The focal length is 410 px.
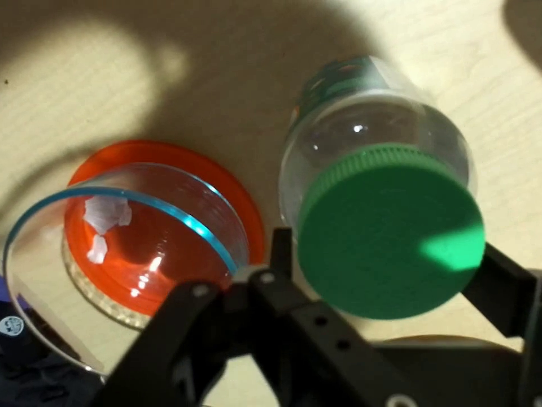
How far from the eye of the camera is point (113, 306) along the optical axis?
356mm

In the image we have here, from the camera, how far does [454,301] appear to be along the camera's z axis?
32.7 cm

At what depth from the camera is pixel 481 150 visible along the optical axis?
272mm

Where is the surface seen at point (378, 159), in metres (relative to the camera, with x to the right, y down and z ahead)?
(0.033, -0.013, 0.124)

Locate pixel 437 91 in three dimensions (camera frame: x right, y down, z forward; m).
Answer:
(0.106, -0.072, 0.258)

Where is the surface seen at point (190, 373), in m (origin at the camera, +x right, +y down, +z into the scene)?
(-0.018, 0.039, 0.097)

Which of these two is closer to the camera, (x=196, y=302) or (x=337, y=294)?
(x=196, y=302)

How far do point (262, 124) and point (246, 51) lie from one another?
4.7 cm

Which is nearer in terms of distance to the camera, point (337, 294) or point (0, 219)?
point (337, 294)

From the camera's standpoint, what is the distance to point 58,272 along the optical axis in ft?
1.14

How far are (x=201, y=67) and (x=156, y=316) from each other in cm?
20.1

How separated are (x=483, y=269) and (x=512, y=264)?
0.033ft

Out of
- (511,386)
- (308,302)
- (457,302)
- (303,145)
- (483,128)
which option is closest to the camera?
(511,386)

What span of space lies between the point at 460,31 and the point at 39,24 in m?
0.26

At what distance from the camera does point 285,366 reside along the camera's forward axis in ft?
0.34

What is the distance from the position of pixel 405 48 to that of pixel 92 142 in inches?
8.66

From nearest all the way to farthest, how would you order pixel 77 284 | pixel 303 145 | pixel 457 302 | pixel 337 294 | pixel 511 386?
pixel 511 386 < pixel 337 294 < pixel 303 145 < pixel 457 302 < pixel 77 284

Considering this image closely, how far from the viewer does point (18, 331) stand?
60.2 centimetres

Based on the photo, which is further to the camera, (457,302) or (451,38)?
(457,302)

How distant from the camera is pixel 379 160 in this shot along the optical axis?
0.12 meters

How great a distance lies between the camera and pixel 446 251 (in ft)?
0.43

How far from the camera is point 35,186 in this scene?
0.32 m

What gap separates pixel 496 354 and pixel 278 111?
21.3 centimetres
